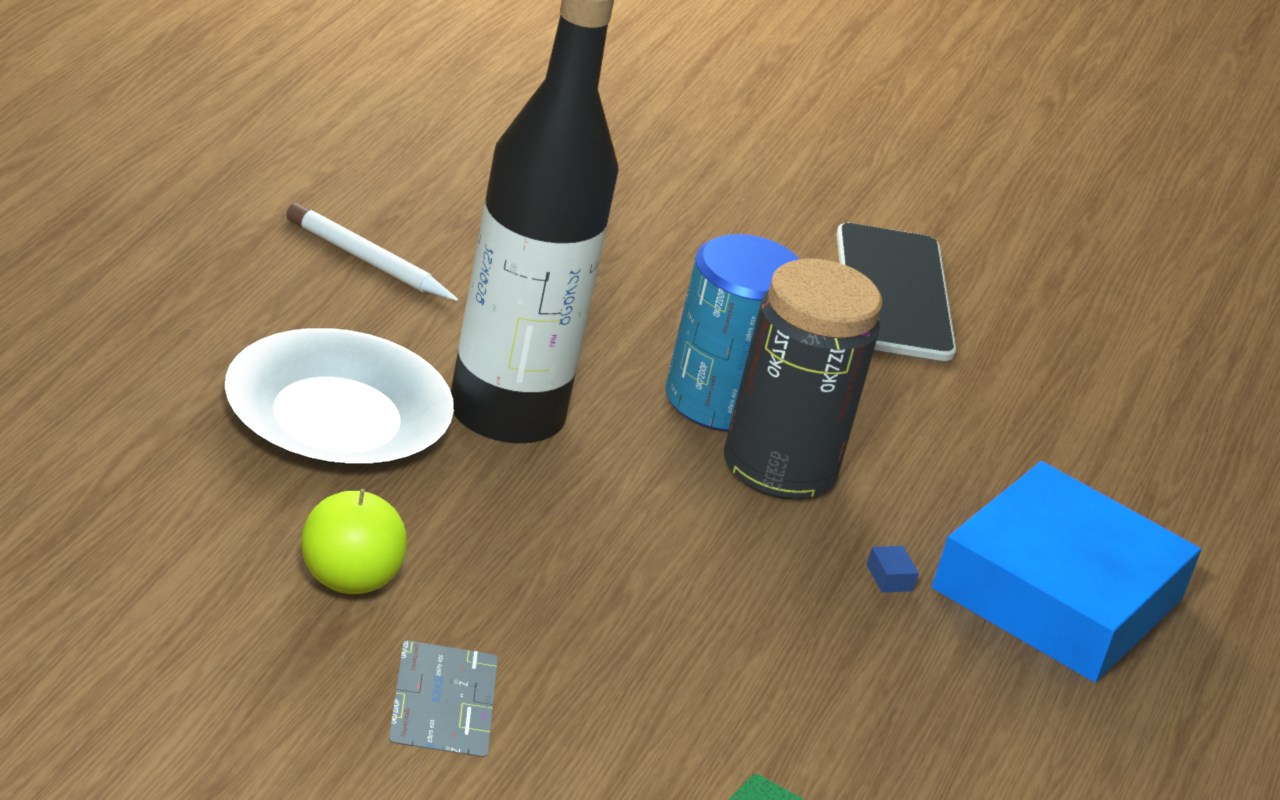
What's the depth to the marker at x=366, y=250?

Close to 1.88 meters.

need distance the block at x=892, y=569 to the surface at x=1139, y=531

~0.16 meters

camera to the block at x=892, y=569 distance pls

Around 1.69 meters.

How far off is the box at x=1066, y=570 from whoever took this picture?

It's about 1.68 meters away.

